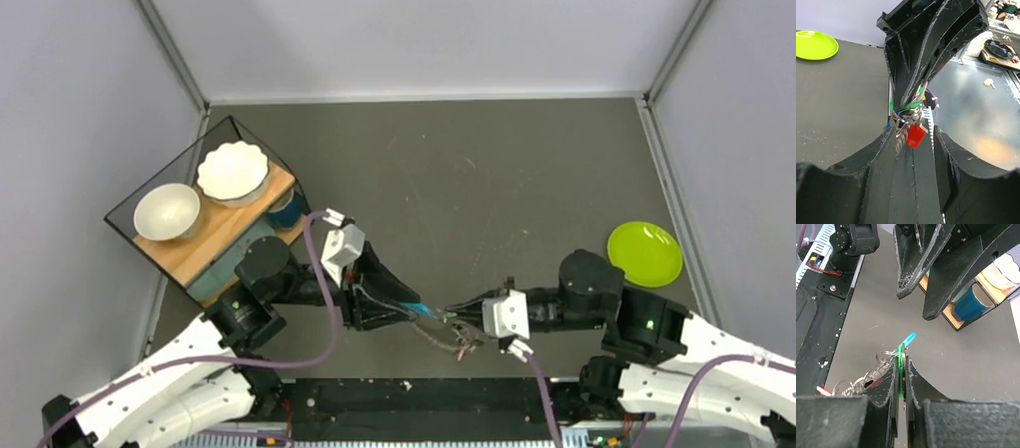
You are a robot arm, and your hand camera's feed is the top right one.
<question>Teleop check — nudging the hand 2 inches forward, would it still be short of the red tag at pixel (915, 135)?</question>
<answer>no</answer>
